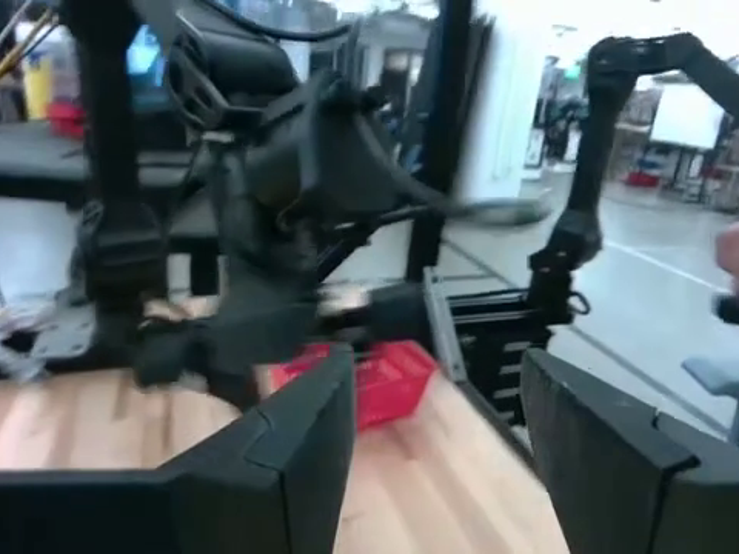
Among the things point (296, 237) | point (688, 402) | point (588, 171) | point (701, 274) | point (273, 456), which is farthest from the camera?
point (701, 274)

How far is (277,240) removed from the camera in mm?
299

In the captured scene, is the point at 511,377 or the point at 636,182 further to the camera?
the point at 636,182

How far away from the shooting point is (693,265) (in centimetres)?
405.1

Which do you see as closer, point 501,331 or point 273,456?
point 273,456

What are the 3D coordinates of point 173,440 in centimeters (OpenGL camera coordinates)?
(-17.9, -15.0, -46.2)

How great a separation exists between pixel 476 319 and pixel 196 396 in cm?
39.5

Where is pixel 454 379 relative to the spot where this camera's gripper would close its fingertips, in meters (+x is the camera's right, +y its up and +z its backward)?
(0.088, -0.104, -0.488)

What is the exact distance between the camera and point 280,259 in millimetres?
296

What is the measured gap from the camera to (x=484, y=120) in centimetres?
397.7

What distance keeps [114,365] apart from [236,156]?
1.212ft

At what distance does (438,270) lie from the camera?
65.9 centimetres

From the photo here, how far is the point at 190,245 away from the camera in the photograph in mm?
870

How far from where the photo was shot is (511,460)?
471 millimetres

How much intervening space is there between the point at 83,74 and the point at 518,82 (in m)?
3.934

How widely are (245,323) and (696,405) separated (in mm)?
2433

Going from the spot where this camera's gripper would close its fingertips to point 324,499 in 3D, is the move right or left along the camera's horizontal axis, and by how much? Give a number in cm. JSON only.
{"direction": "left", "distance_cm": 2.3}

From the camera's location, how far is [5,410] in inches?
18.91

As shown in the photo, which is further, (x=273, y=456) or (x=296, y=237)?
(x=296, y=237)

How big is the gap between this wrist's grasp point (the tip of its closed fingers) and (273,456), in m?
0.054

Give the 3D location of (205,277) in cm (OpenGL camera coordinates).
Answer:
(-29.5, -0.2, -91.6)

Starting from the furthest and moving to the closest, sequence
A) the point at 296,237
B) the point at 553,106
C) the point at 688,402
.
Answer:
the point at 553,106 → the point at 688,402 → the point at 296,237

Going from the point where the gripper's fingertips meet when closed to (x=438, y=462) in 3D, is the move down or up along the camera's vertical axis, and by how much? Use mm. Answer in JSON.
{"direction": "down", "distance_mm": 154}

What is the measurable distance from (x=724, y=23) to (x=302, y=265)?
16.805 feet

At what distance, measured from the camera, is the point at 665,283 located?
11.613 ft

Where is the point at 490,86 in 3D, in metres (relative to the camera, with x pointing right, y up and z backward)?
(0.954, 1.498, -3.885)

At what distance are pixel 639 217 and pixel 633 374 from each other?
11.342 ft
